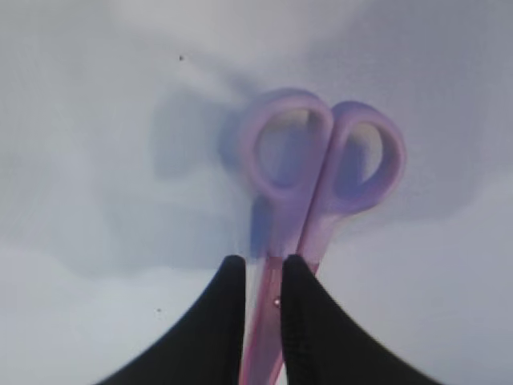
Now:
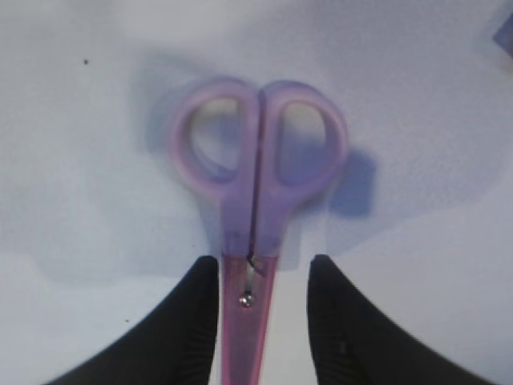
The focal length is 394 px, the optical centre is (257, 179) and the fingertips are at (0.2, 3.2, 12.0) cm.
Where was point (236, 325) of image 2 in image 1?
[268, 326]
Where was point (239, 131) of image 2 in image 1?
[308, 143]
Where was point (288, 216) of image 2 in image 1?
[337, 227]
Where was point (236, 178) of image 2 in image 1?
[296, 185]
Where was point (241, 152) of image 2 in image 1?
[307, 162]
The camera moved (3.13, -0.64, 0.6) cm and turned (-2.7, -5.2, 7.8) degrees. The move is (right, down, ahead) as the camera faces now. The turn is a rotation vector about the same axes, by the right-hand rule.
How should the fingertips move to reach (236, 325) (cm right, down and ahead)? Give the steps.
In image 1: (268, 326)
Lens distortion: small
Without the rotation = (268, 326) rotated by (2.7, 5.2, -7.8) degrees = (322, 301)
Disparity in x = 322 - 236 = 86 px
Pixels from centre = 322 - 257 = 65 px
Depth = (focal length * move right - pixels from centre * move ahead) / disparity = (394 * 3.13 - 65 * 0.6) / 86 = (1233.22 - 39) / 86 = 1194.22 / 86 = 13.9 cm
Right of the camera = (x - centre x) * depth / focal length = (236 - 257) * 13.9 / 394 = -0.7 cm
Down from the camera = (y - centre y) * depth / focal length = (325 - 179) * 13.9 / 394 = 5.2 cm
From the fingertips = (right, down, depth) - fingertips = (-0.7, 5.2, 13.9) - (0.2, 3.2, 12.0) = (-0.9, 2.0, 1.9) cm
If I closed now, would that point be between the fingertips? no
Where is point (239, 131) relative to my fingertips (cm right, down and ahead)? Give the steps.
In image 1: (308, 143)
Lens distortion: small
Without the rotation = (308, 143) rotated by (2.7, 5.2, -7.8) degrees = (338, 114)
Disparity in x = 338 - 239 = 99 px
Pixels from centre = 338 - 257 = 81 px
Depth = (focal length * move right - pixels from centre * move ahead) / disparity = (394 * 3.13 - 81 * 0.6) / 99 = (1233.22 - 48.6) / 99 = 1184.62 / 99 = 12.0 cm
Right of the camera = (x - centre x) * depth / focal length = (239 - 257) * 12.0 / 394 = -0.5 cm
Down from the camera = (y - centre y) * depth / focal length = (131 - 179) * 12.0 / 394 = -1.5 cm
From the fingertips = (right, down, depth) - fingertips = (-0.5, -1.5, 12.0) - (0.2, 3.2, 12.0) = (-0.7, -4.7, 0.0) cm
If I closed now, would that point be between the fingertips? no
